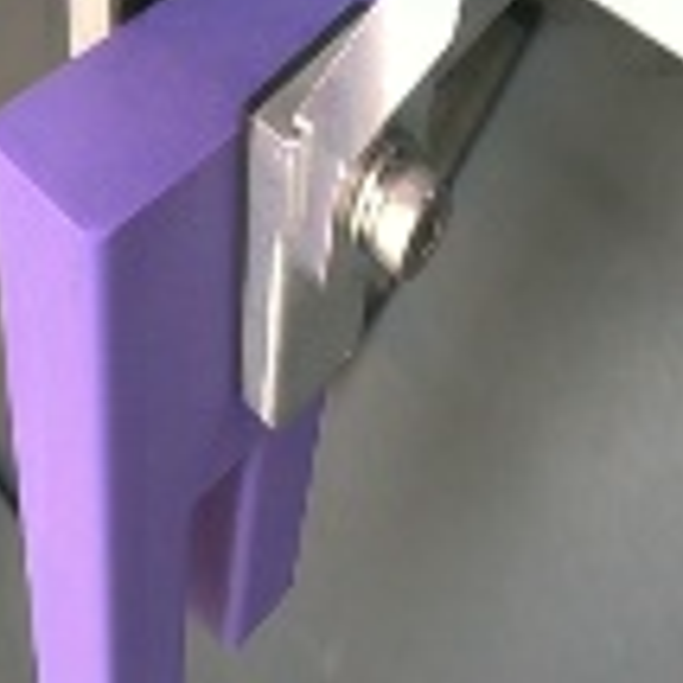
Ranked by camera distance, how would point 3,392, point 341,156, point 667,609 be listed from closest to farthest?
point 341,156, point 667,609, point 3,392

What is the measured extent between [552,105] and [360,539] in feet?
0.385

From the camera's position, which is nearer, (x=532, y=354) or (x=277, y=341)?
(x=277, y=341)

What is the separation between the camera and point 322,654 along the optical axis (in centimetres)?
34.4

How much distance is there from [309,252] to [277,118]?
0.012m

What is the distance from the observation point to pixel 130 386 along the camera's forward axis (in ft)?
0.378

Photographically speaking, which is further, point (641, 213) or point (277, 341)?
point (641, 213)

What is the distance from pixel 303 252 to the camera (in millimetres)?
116

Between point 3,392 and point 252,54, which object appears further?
point 3,392

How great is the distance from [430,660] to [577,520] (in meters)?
0.059

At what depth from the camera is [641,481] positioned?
30.1 cm

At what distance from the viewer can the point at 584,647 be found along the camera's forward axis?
0.308 m

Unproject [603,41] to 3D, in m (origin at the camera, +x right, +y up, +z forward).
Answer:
(0.072, 0.063, 0.304)

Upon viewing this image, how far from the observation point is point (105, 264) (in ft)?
0.337

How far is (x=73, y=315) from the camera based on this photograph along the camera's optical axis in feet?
0.354

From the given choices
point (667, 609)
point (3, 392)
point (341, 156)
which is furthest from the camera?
point (3, 392)

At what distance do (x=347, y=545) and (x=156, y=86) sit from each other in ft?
0.781

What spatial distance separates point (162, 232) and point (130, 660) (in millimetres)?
61

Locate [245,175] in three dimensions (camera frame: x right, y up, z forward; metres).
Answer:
(-0.011, 0.014, 0.115)

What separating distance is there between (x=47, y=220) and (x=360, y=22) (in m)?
0.039

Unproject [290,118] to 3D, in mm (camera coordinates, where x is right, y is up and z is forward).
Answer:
(-6, 18, 110)

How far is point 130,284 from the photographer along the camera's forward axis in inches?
4.21

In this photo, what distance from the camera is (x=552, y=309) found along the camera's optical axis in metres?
0.310
